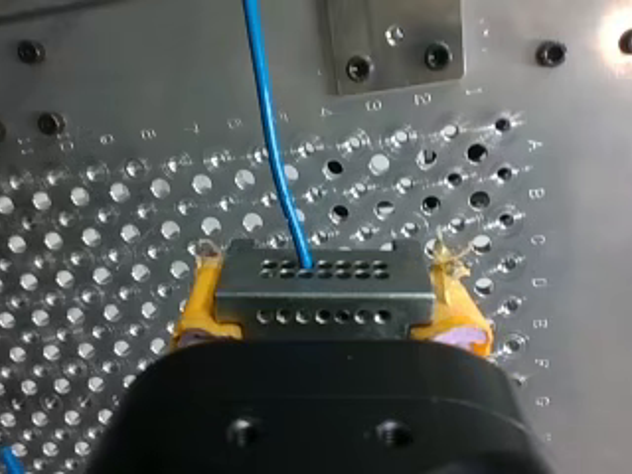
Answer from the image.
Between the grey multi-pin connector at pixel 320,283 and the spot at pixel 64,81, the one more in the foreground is the grey multi-pin connector at pixel 320,283.
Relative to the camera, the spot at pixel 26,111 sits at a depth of 27.5cm.
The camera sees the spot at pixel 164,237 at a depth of 28.1cm.
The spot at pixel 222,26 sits 25.4cm from the camera.
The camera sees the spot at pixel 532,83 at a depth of 25.2cm.
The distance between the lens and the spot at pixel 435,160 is 26.2cm.
